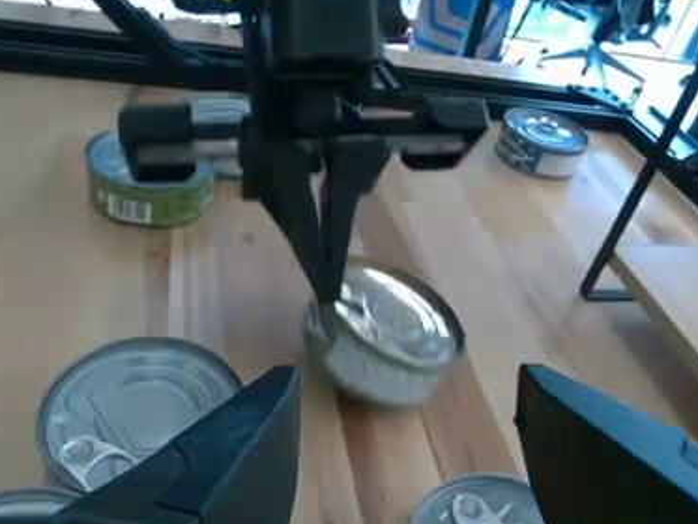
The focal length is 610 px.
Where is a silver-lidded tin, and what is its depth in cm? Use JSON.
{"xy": [137, 390], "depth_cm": 26.7}
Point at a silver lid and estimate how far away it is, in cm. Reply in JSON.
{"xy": [392, 311], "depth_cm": 32.0}
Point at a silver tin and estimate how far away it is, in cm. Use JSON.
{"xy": [34, 500], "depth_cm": 22.1}
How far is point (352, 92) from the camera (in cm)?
29.1
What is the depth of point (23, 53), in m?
0.528
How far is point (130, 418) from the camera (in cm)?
25.6
